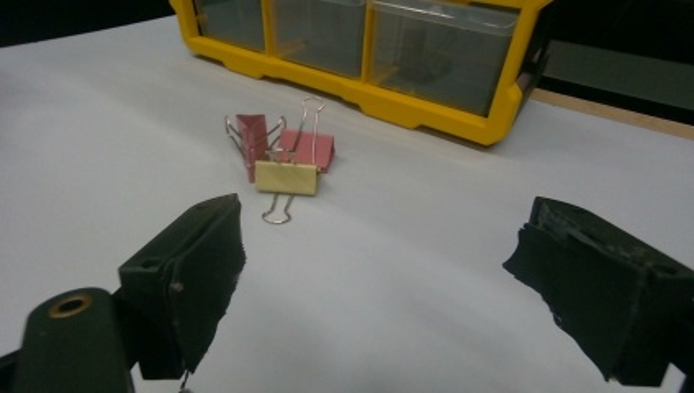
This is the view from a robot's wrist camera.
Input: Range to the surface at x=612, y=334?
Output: 0.068 m
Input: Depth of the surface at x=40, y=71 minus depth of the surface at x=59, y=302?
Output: 0.334 m
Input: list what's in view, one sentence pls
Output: Three binder clips, a yellow-framed organizer with clear drawers, a white surface and two dark gripper jaws.
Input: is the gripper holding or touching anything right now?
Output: No, the jaws are open with nothing between them.
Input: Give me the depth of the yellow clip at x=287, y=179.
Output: 0.238 m
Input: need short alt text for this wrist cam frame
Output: Open gripper facing binder clips on a white surface
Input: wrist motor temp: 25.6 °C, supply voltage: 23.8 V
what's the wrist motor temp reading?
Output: 25.6 °C
